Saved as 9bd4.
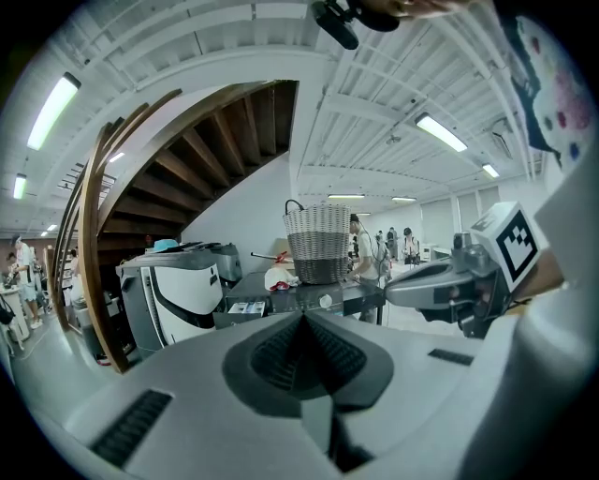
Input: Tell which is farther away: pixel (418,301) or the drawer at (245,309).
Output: The drawer at (245,309)
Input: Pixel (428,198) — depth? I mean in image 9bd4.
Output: Around 411 cm
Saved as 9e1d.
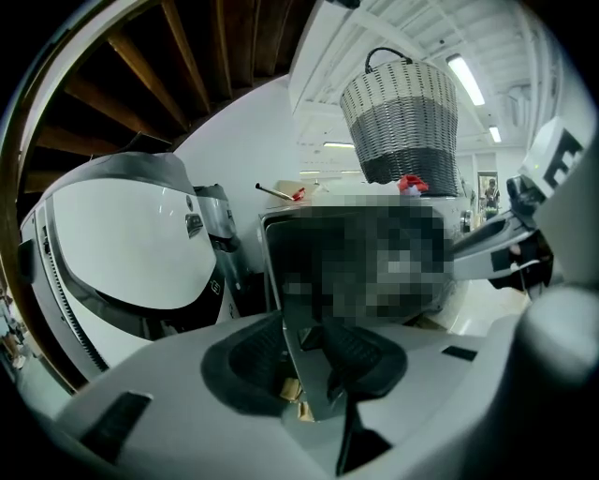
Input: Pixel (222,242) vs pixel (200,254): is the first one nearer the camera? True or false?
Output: False
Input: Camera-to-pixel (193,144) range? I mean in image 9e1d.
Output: Around 106 cm
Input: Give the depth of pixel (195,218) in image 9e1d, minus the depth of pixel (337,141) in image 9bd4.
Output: -155 cm
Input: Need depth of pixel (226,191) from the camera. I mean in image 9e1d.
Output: Around 131 cm
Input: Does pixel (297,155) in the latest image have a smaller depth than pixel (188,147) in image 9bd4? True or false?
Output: False
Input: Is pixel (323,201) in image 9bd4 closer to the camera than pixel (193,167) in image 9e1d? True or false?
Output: False
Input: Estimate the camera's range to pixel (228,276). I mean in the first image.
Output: Around 142 cm
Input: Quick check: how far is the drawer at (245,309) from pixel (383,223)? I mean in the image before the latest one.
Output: Around 545 cm
